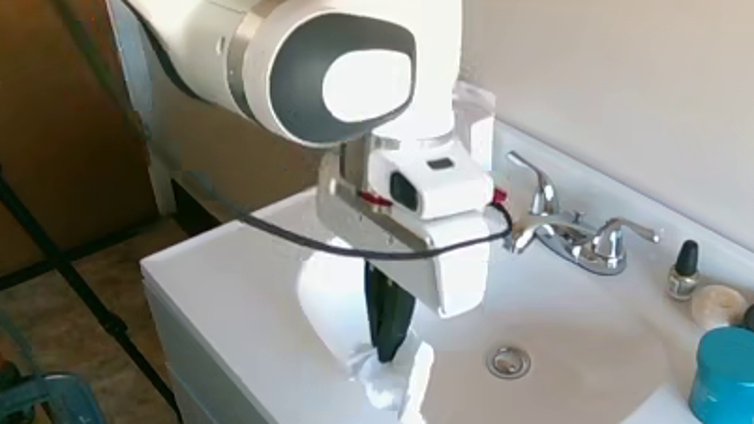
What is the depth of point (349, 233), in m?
0.63
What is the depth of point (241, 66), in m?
0.45
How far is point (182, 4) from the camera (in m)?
0.49
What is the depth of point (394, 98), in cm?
48.2
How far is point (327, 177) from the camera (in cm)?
64.8
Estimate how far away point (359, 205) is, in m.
0.62
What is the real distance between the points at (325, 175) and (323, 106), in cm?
21.1
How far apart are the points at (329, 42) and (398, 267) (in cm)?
20.5
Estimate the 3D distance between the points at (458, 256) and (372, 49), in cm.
16.1
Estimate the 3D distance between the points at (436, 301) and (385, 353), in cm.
12.9
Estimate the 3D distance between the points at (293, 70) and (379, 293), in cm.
25.0
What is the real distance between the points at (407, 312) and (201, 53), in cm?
27.3
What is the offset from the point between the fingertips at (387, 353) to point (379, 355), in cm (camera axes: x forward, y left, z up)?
-1.1, 0.5, 0.1
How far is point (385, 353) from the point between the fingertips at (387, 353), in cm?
1.5
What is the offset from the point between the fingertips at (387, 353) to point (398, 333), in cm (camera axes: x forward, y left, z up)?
-1.9, -1.2, 2.2
